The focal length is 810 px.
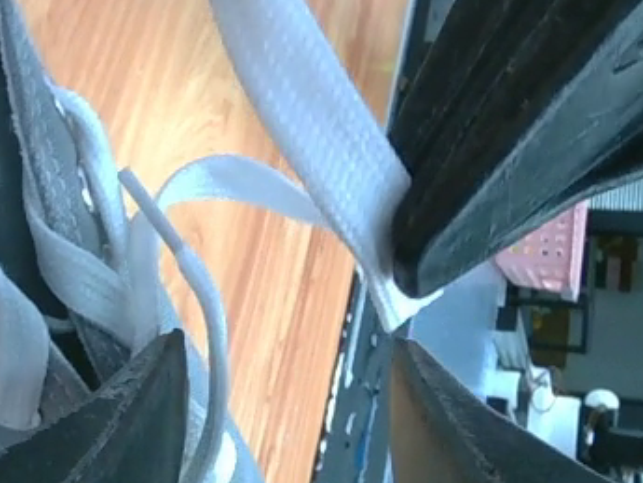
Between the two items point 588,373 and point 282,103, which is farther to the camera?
point 588,373

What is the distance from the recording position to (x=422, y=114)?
9.5cm

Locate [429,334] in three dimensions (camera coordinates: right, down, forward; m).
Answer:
(0.082, 0.072, 0.621)

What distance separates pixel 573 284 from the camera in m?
0.908

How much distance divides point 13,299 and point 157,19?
151 millimetres

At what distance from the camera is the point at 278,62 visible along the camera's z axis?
0.283 ft

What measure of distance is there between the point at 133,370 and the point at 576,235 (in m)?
0.839

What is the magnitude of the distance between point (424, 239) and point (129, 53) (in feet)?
0.535

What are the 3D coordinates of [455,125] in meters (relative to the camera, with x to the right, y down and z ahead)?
(0.015, -0.013, 0.093)

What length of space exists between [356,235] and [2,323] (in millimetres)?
55

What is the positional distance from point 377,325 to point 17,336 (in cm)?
38.4

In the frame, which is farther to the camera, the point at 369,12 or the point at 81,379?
the point at 369,12

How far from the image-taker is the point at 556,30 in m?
0.084

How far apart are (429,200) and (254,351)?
242 mm

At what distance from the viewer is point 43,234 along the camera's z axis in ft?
0.407

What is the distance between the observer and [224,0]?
0.277 feet

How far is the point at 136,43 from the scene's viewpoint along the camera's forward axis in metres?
0.235

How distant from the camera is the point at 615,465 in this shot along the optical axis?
3.675ft

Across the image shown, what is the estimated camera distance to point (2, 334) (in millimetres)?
116

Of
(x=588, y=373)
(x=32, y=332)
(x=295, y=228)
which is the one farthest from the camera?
(x=588, y=373)

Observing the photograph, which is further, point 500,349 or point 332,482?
point 500,349

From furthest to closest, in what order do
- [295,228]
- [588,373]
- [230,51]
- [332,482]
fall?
[588,373] > [332,482] > [295,228] > [230,51]

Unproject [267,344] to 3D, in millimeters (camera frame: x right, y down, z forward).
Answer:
(-23, 43, 338)
